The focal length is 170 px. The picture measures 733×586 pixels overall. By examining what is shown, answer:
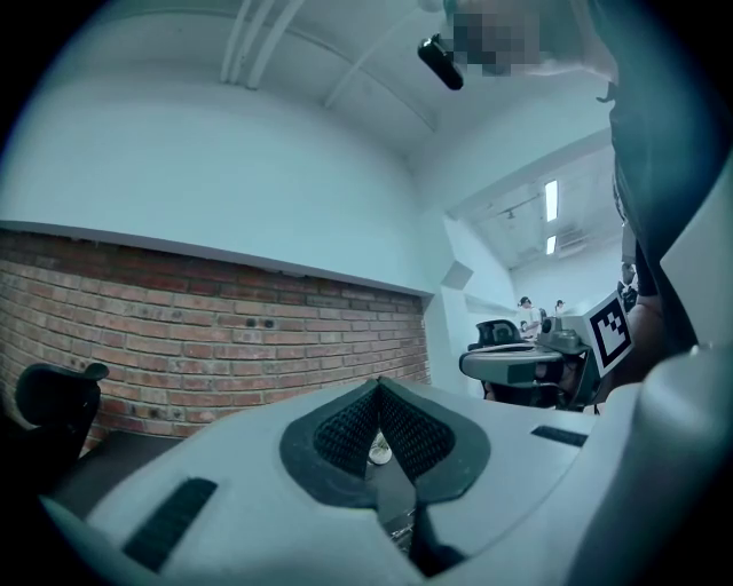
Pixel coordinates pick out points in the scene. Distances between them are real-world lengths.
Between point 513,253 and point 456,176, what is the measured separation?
13.989ft

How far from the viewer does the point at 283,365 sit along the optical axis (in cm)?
62.1

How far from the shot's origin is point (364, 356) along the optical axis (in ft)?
2.862

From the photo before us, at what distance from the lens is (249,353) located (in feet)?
1.818

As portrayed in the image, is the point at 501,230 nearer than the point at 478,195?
No

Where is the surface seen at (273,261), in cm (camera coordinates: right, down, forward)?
(-36.8, -11.8, 59.7)

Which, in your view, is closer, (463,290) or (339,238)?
(339,238)

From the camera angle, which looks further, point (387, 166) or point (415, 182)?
point (415, 182)

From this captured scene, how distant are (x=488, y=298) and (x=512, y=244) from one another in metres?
2.725

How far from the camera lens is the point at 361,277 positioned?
32.90 inches

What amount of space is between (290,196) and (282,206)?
79 mm

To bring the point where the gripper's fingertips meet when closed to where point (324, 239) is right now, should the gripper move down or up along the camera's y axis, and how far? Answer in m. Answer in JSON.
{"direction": "up", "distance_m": 0.295}

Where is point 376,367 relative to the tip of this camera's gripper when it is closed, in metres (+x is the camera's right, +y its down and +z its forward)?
(0.022, 0.358, 0.787)

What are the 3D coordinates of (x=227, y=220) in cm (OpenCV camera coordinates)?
(-52.3, -26.5, 49.8)

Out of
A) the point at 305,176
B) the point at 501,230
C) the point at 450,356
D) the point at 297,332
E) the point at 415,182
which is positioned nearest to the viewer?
the point at 297,332

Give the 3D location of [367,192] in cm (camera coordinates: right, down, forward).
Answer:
(-2.4, -67.0, 106.4)

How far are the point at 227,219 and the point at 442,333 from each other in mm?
1339

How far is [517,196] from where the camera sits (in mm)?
2089

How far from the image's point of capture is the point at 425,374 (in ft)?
3.729

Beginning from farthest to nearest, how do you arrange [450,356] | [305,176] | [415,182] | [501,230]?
[501,230] → [415,182] → [450,356] → [305,176]

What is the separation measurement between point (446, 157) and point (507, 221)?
2.408 metres

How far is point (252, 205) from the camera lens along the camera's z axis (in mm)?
571

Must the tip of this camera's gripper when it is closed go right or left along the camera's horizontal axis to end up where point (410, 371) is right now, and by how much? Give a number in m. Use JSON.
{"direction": "right", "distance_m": 0.251}

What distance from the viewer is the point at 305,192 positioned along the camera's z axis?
75.0cm

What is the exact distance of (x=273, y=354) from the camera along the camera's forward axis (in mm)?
609

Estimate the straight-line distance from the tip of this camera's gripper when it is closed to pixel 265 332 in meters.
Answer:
0.668

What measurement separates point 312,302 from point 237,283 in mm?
328
